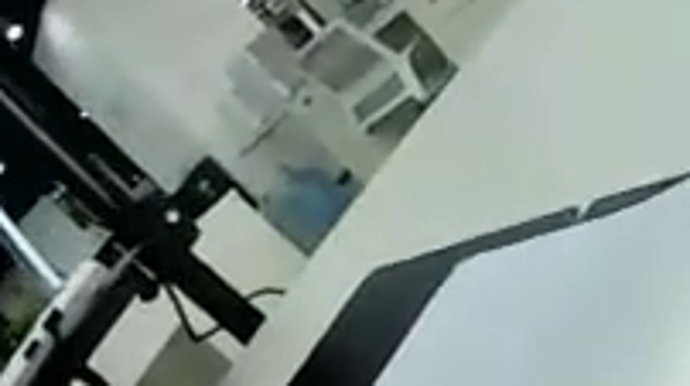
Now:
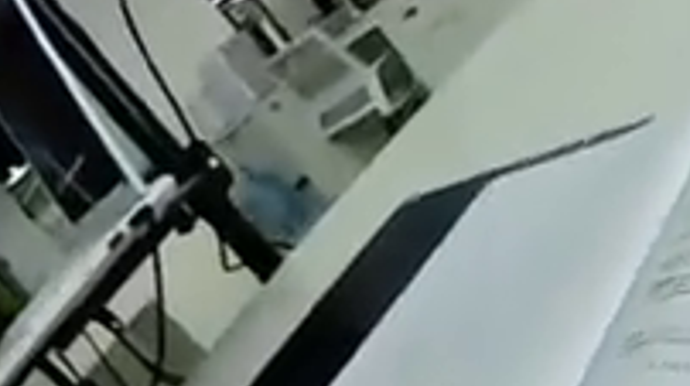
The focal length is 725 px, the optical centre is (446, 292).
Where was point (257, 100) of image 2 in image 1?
[291, 97]
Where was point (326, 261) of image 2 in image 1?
[289, 345]
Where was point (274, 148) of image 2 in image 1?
[313, 144]
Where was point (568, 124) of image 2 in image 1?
[568, 169]
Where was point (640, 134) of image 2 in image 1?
[661, 211]
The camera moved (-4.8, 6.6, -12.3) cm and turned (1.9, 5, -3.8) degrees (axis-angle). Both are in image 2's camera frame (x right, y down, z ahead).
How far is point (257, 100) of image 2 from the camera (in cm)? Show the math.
In image 1: (291, 97)
Lens distortion: too large to triangulate
Depth by eye ≈ 362.7 cm
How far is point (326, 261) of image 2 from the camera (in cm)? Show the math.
In image 1: (289, 345)
Lens distortion: small
Corrected for the turn = (289, 345) rotated by (-1.9, -5, 3.8) degrees = (217, 358)
Disparity in x = 217 − 326 = -109 px
Pixels from centre = 217 − 446 = -229 px
Depth = (focal length × move right − pixels from centre × move ahead) / disparity = (725 × (-4.8) − (-229) × (-12.3)) / (-109) = (-3480 − 2816.7) / (-109) = -6296.7 / (-109) = 57.8 cm
